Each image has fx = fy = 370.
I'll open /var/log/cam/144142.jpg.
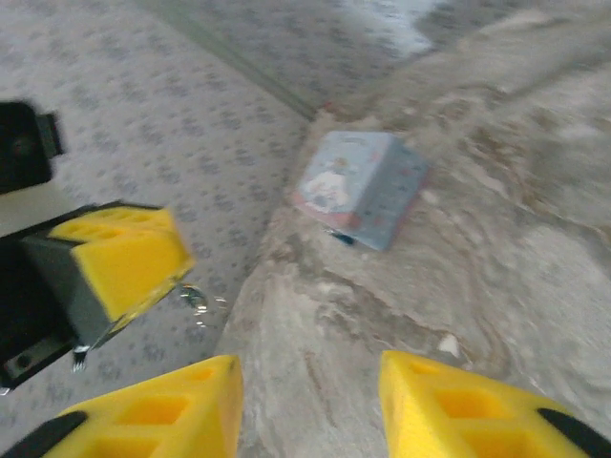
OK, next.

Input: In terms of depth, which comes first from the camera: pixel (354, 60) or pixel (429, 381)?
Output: Pixel (429, 381)
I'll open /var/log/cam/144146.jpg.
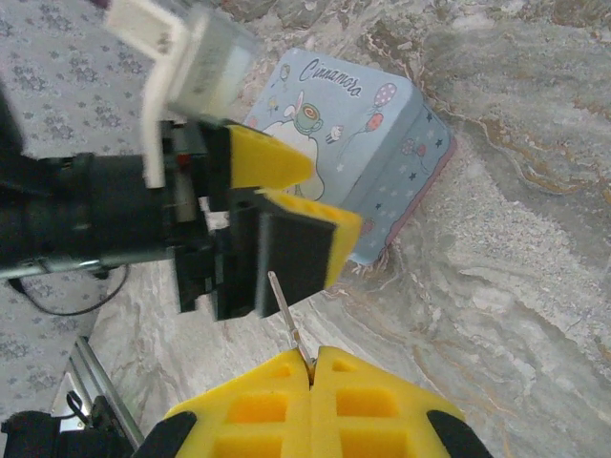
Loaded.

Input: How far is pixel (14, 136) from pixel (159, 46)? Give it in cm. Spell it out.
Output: Seven centimetres
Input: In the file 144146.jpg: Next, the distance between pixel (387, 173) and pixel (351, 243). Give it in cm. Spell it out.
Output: Nine centimetres
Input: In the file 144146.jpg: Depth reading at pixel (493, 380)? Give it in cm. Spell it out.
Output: Twenty-two centimetres
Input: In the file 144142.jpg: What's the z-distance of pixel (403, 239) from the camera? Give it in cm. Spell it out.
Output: Forty-five centimetres
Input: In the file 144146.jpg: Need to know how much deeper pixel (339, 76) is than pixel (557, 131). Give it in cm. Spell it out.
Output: Five centimetres
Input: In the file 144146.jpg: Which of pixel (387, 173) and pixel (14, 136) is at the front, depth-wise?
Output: Pixel (14, 136)
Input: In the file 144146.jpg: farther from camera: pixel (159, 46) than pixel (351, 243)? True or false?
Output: False
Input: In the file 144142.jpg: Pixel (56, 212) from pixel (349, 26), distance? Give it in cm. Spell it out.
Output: Fifty-seven centimetres
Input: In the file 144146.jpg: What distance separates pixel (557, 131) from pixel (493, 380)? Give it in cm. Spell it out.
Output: Sixteen centimetres
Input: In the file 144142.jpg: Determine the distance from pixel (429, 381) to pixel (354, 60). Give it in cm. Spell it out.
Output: Seventy-two centimetres
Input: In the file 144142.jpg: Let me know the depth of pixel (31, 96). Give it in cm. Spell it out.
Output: Sixty-six centimetres
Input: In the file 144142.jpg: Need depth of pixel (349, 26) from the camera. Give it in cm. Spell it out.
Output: Sixty-two centimetres
